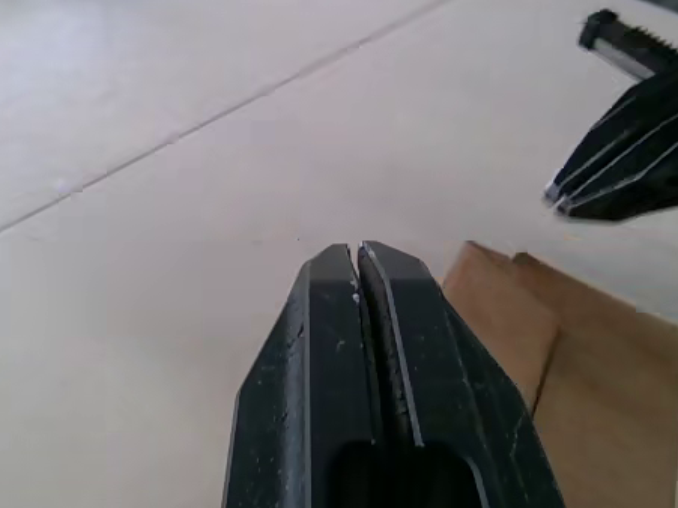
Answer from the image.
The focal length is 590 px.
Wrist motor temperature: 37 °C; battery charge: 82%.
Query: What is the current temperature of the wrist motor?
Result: The wrist motor temperature is 37 °C.
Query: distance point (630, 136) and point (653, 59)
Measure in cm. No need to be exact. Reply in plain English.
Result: 4cm or so.
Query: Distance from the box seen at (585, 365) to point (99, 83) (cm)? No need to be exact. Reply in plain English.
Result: Close to 29cm.
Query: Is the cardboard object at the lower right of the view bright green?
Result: No, the cardboard object is brown.
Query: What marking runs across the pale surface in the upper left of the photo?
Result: A thin, dark, straight line runs diagonally across the pale surface.
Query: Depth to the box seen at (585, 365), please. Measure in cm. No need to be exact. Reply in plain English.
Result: The camera is 15cm from the box seen at (585, 365).
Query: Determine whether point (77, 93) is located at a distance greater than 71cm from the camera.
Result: nope
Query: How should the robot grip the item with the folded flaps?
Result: It should grip a single edge gently so that the material is not crushed or torn.
